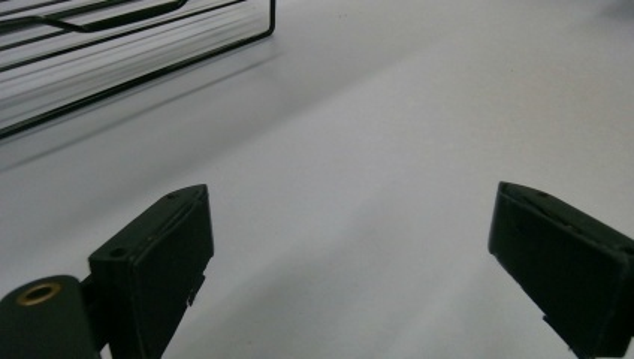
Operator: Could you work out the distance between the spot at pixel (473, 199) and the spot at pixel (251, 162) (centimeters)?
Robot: 11.9 centimetres.
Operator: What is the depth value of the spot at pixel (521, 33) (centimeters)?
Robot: 28.3 centimetres.
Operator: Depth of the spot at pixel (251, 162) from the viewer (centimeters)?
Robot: 17.4 centimetres.
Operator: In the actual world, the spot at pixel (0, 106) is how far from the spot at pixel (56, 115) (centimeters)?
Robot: 3.2 centimetres.
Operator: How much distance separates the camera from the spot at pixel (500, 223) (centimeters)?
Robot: 8.8 centimetres.
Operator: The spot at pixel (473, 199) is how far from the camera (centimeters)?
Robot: 17.0 centimetres.
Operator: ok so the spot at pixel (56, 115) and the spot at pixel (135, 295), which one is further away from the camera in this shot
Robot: The spot at pixel (56, 115).
